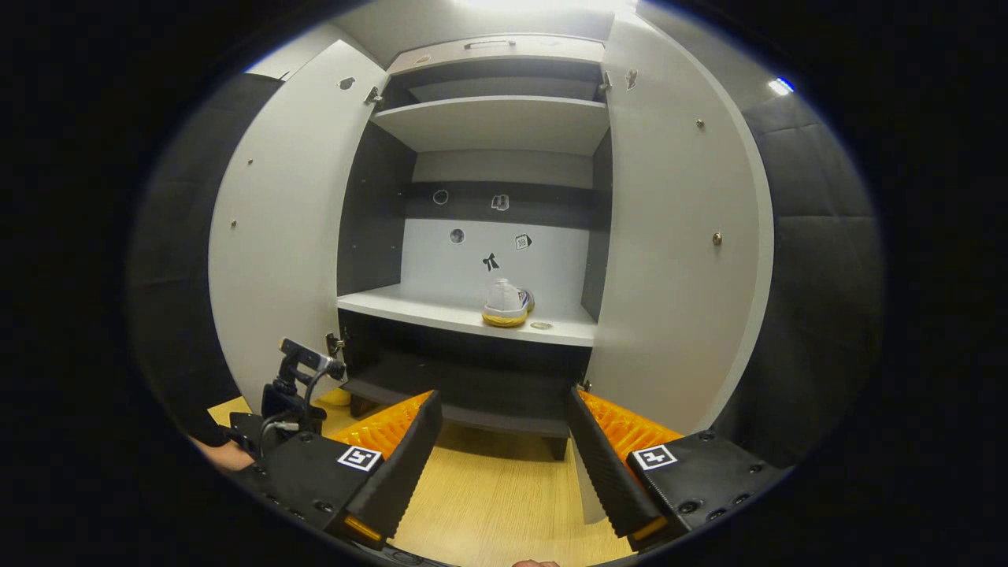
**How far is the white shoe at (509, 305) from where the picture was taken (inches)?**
14.2 inches

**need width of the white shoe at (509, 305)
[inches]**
2.6 inches

